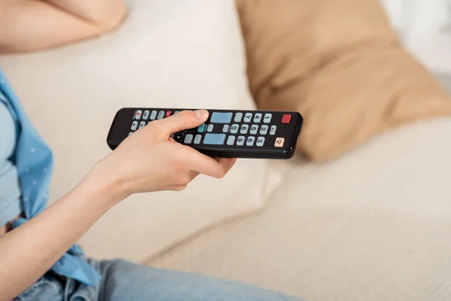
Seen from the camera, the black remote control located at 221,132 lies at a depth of 89.7 cm.
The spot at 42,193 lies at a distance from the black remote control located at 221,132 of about 25.8 cm.
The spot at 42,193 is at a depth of 99.3 cm.
